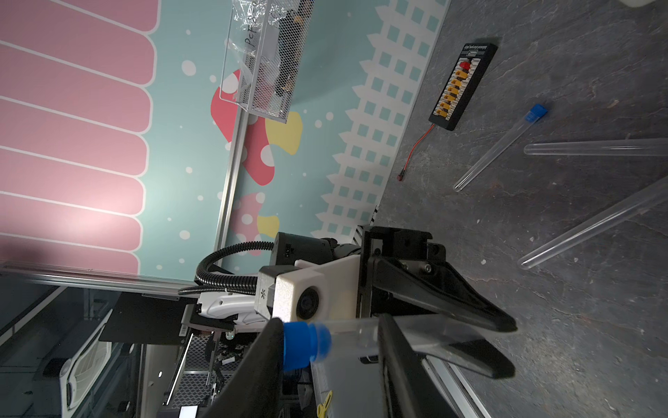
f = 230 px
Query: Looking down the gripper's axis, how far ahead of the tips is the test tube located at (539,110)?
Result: 0.269 m.
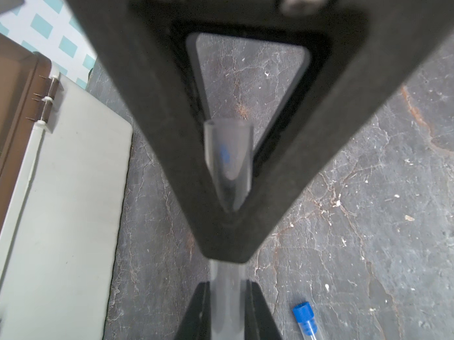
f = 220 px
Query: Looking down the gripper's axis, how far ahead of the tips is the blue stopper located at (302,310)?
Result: 0.055 m.
